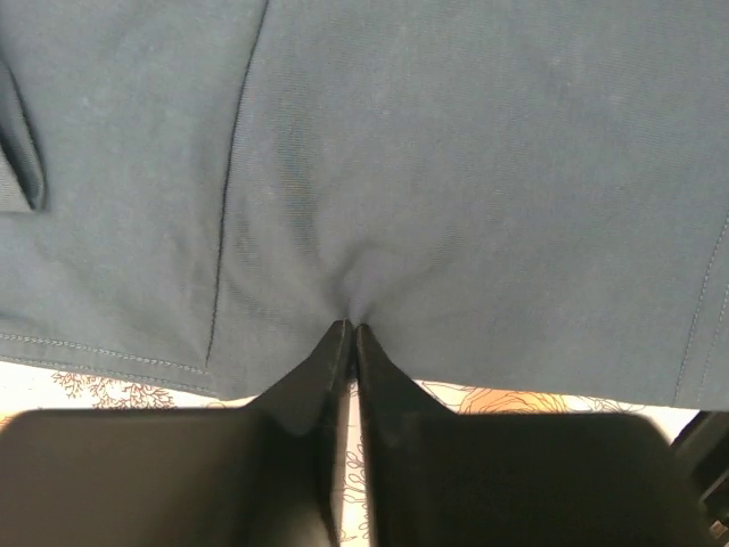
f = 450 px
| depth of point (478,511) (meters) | 0.03 |
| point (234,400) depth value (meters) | 0.16 |
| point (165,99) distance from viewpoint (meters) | 0.13 |
